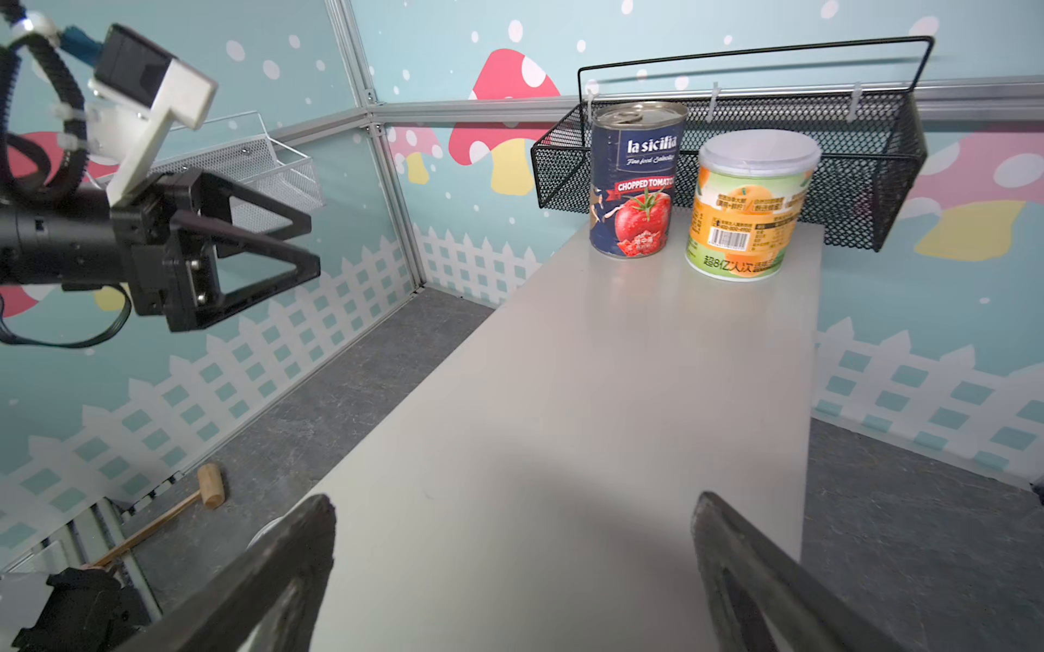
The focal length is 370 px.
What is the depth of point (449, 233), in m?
0.918
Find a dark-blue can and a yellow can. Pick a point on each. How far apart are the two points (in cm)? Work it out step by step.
Dark-blue can: pixel (636, 132), depth ≈ 27.5 cm
Yellow can: pixel (756, 164), depth ≈ 24.5 cm
Gap across the image ≈ 7.8 cm
Depth gap = 27.5 − 24.5 = 3.0 cm
Distance = √(gap across the image² + depth gap²) = √(7.8² + 3.0²) = 8.4 cm
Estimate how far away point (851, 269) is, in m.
0.492
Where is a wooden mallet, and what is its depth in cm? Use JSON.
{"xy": [212, 490], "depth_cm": 58.1}
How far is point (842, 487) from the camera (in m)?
0.496
